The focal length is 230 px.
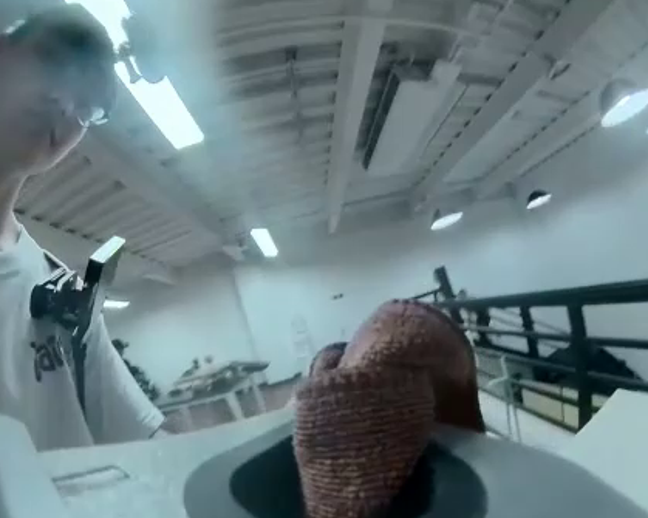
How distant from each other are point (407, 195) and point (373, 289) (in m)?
2.125

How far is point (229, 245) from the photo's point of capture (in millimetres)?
3616

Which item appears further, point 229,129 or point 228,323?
point 228,323

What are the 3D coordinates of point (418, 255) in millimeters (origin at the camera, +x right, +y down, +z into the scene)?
(2008, -93, 4776)

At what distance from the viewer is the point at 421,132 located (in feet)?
7.184

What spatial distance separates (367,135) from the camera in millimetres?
2556

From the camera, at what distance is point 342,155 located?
2404 mm

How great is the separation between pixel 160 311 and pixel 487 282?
7.325m

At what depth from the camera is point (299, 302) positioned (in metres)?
4.583

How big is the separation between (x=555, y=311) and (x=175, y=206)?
22.642 ft

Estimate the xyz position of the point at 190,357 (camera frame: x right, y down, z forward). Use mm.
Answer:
(-2815, 1986, 4304)

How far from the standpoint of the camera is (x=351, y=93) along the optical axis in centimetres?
160.2

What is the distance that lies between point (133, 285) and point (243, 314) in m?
2.749

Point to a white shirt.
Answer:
[0,323]

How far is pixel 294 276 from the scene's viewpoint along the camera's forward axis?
4696mm

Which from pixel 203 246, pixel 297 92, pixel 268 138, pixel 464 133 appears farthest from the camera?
pixel 203 246

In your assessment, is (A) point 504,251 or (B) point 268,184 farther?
(A) point 504,251

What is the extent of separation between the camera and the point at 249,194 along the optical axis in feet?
10.360
